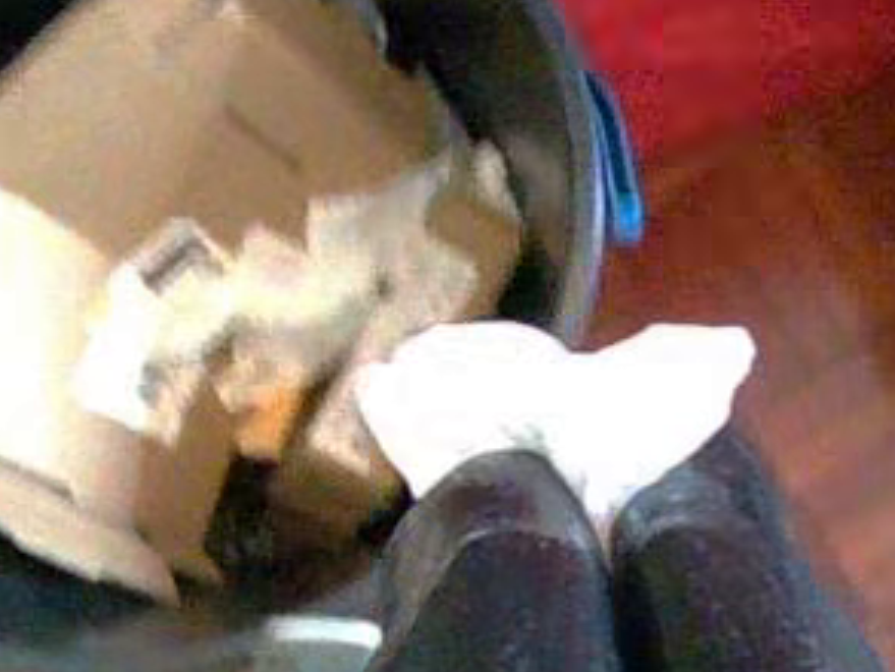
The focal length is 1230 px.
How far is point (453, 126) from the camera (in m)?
0.498
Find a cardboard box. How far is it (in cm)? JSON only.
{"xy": [169, 99], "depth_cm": 46.1}
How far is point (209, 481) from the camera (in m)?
0.514
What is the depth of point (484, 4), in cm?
42.9
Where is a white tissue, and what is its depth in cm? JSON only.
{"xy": [615, 413], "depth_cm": 9.1}
